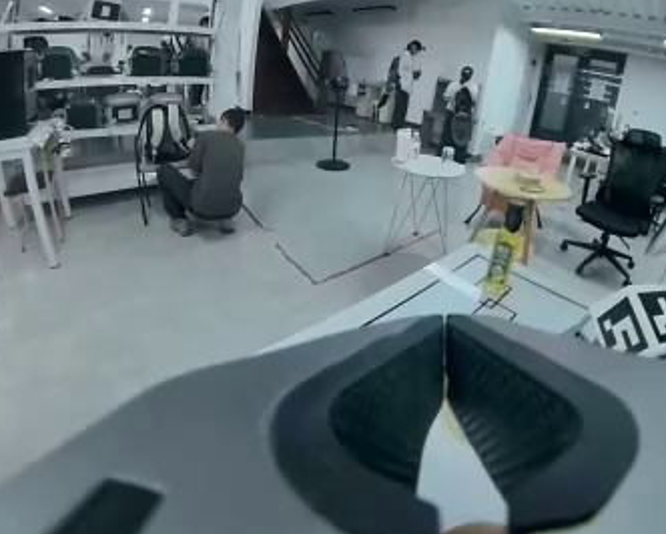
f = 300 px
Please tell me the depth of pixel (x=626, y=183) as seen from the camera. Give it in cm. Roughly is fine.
157
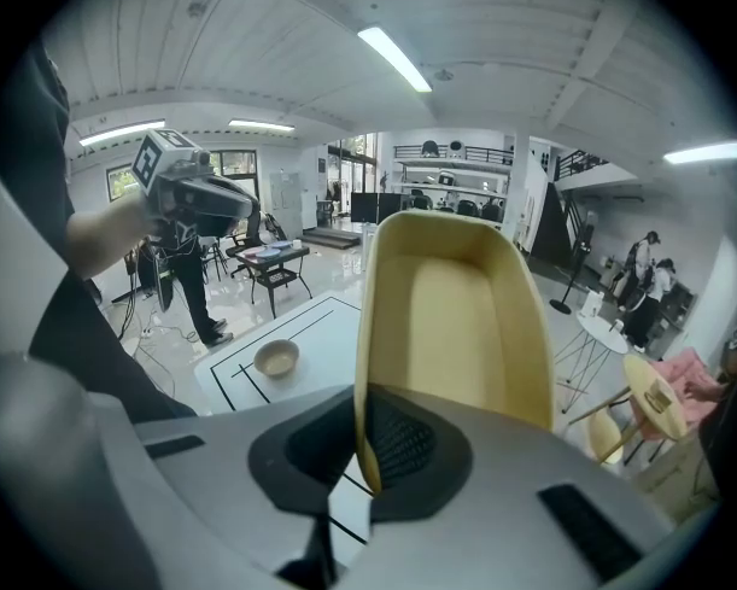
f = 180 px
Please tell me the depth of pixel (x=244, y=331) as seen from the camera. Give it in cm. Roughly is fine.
167
